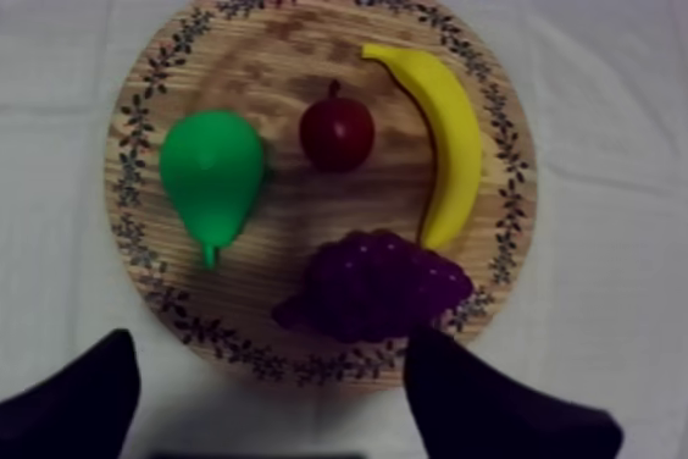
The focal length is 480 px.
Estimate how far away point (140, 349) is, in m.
0.30
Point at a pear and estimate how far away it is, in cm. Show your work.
Position in the image: (211, 161)
Endpoints: (187, 118), (243, 222)
Size in pixels = √((243 − 187)² + (222 − 118)²) = 118 px
Physical size ≈ 6.8 cm
Distance = focal length × physical size / size in pixels = 480 × 6.8 / 118 = 27.7 cm
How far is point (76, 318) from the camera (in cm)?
29.6
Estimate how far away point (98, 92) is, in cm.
30.3
